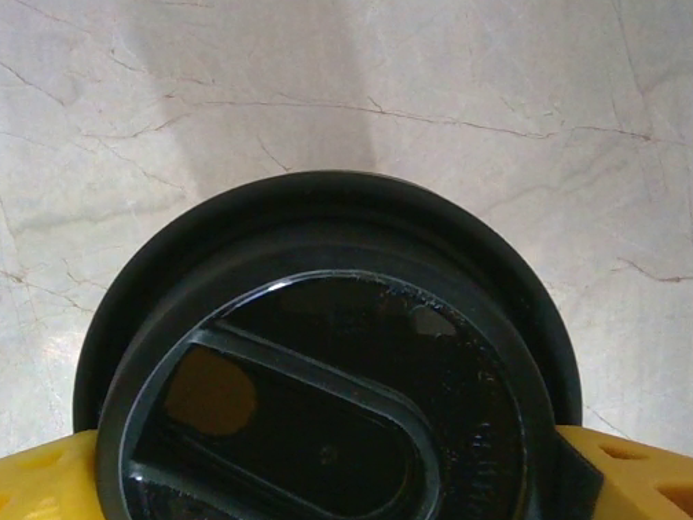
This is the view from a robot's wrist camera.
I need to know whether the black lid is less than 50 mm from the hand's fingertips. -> Yes.
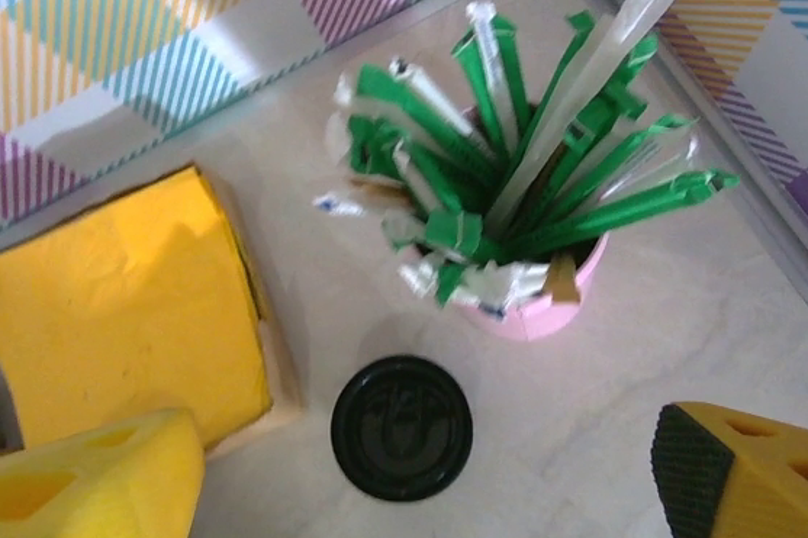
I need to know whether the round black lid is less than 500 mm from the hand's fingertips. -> Yes.
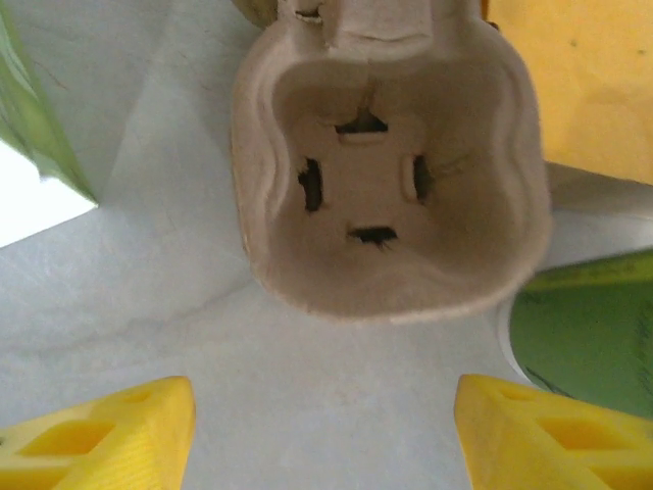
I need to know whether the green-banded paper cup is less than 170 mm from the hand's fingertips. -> Yes.
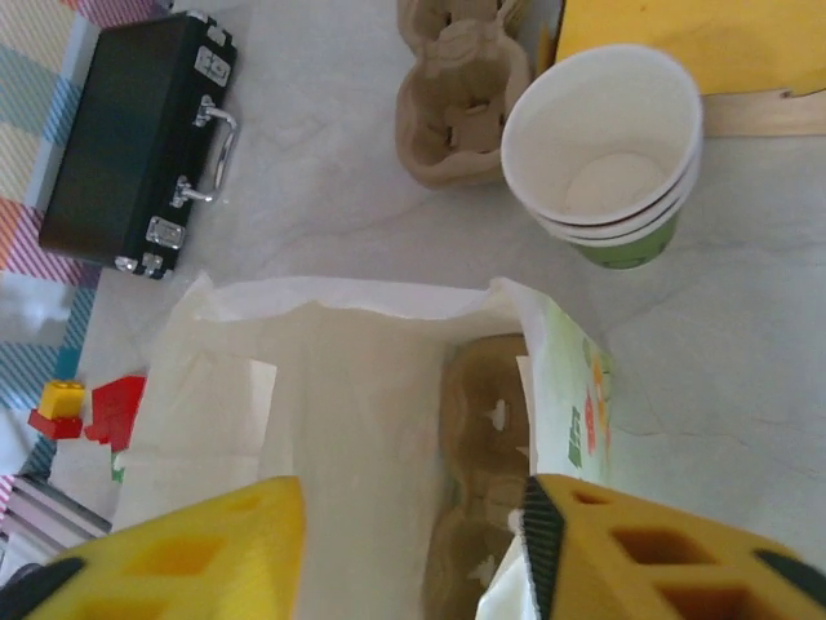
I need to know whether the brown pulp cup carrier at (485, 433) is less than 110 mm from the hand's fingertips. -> No.
